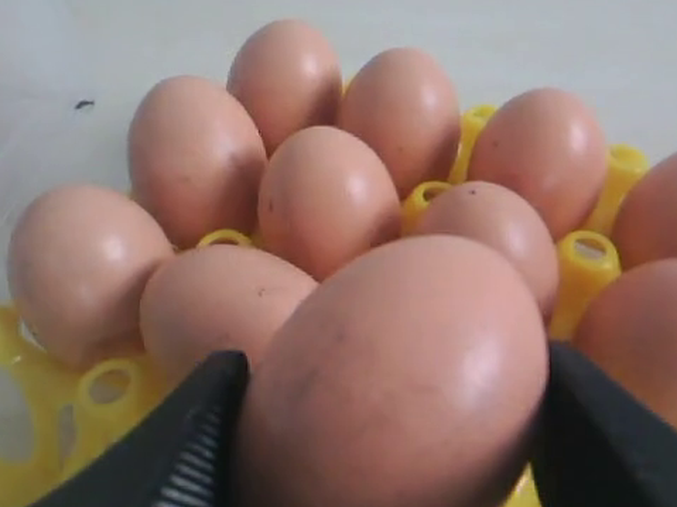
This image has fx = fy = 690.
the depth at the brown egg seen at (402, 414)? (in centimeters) 8.5 cm
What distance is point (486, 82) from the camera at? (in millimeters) 335 mm
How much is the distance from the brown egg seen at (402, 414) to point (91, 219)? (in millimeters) 127 mm
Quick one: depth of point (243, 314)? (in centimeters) 16.4 cm
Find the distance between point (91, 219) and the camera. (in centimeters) 18.6 cm
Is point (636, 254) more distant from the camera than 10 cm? yes
